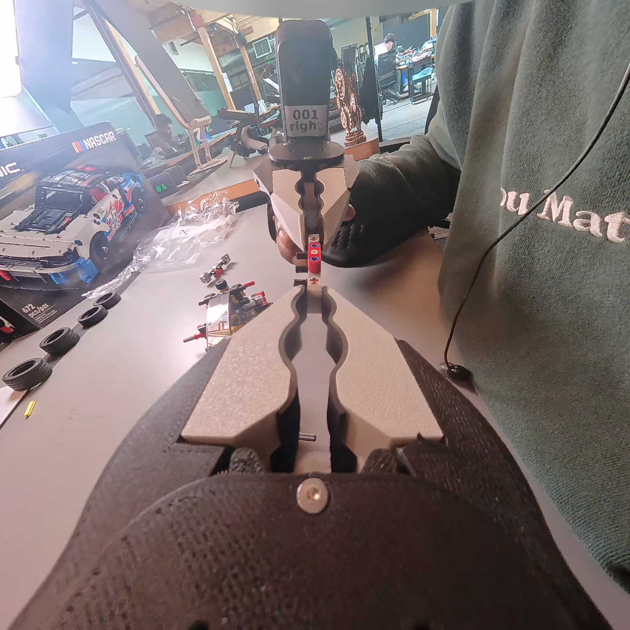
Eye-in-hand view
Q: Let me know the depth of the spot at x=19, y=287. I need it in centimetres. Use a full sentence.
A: The z-distance from the camera to the spot at x=19, y=287 is 47.4 cm.
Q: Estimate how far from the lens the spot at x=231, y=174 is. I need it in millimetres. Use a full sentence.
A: The camera is separated from the spot at x=231, y=174 by 822 mm.
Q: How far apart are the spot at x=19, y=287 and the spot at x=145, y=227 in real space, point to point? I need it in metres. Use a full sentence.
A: The vector from the spot at x=19, y=287 to the spot at x=145, y=227 has a length of 0.269 m.
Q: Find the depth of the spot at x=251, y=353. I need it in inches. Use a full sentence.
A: The spot at x=251, y=353 lies at roughly 3.5 in from the camera.
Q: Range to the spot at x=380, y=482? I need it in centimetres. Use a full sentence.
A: The camera sees the spot at x=380, y=482 at a depth of 5.2 cm.
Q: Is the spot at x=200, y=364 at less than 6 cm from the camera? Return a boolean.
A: false
